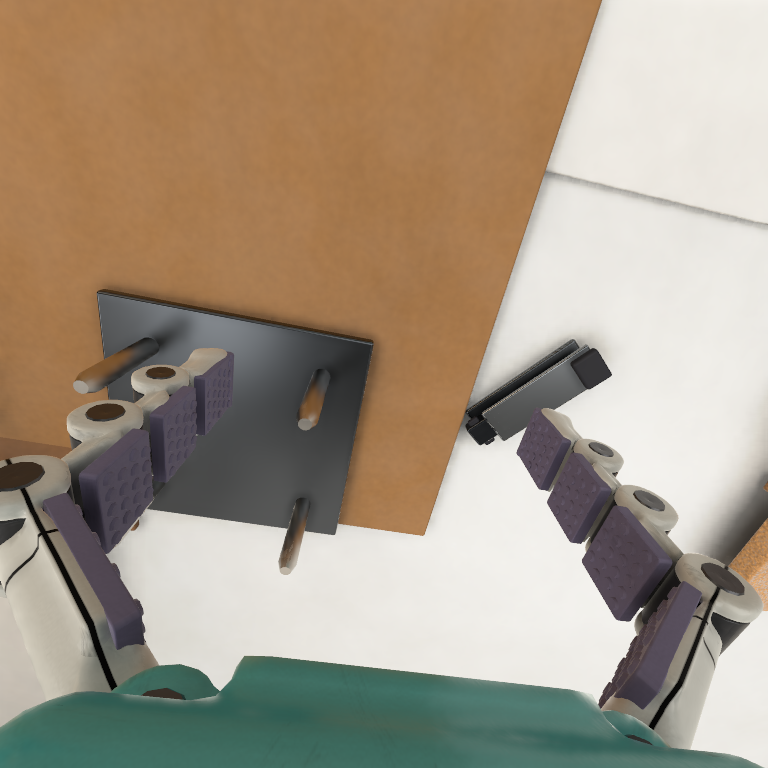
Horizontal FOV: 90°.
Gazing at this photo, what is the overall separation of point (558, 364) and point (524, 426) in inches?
1.96

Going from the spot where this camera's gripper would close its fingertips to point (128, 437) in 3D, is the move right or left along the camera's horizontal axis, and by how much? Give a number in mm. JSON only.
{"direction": "left", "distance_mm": 58}

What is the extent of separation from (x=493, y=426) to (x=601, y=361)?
3.18 inches

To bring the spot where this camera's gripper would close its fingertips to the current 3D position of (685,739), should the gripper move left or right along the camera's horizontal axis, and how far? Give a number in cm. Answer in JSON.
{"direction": "right", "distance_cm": 4.7}

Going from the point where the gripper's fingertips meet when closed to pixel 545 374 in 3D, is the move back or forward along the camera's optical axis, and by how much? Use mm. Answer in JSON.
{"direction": "forward", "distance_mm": 104}

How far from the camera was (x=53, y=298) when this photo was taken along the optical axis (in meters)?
0.236

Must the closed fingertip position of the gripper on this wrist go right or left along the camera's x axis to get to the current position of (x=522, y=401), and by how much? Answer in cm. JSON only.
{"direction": "right", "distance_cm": 9.5}

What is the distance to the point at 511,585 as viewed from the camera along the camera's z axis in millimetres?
365

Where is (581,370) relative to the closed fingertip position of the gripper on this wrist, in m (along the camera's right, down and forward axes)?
(0.128, -0.017, 0.097)

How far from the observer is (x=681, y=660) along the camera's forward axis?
6.4 centimetres

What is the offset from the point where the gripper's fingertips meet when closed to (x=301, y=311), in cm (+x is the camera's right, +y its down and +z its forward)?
(-5.3, -5.4, 9.2)

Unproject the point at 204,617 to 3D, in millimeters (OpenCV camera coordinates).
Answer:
(-180, 234, 380)

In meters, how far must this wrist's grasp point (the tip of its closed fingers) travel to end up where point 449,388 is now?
0.124

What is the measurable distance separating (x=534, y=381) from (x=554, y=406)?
0.026 m

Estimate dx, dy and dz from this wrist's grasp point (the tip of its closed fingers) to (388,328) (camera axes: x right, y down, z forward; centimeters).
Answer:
(0.3, -4.4, 9.7)

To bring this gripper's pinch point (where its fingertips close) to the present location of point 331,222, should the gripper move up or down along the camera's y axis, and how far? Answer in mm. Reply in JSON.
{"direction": "up", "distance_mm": 102}

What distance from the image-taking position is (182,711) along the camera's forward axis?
3.5 cm

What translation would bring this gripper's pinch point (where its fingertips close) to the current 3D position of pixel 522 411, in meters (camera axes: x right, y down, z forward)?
(0.097, 0.011, 0.116)

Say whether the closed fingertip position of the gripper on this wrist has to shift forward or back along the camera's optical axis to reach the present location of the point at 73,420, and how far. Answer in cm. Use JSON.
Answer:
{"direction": "back", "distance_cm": 6.3}

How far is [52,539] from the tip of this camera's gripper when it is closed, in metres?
0.105
